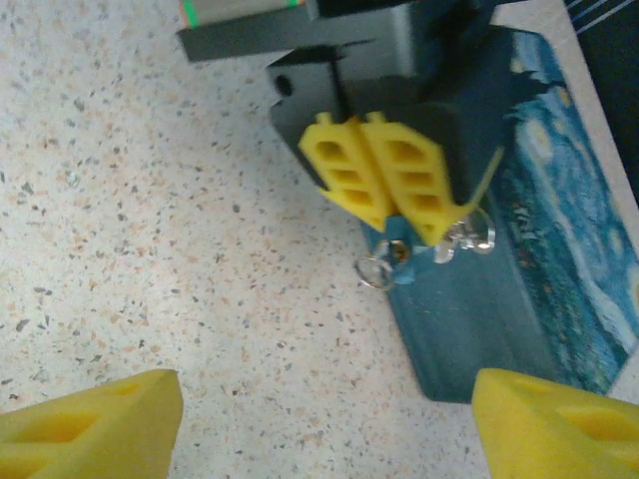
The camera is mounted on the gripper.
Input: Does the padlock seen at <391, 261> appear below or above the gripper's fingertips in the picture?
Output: Above.
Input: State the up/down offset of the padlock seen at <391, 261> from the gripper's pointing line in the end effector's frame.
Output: Up by 0.010 meters.
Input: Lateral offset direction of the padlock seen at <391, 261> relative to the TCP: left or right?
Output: Right.
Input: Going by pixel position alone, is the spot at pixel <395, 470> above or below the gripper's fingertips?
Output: Below.
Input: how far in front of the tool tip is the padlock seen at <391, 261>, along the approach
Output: 0.044 meters.
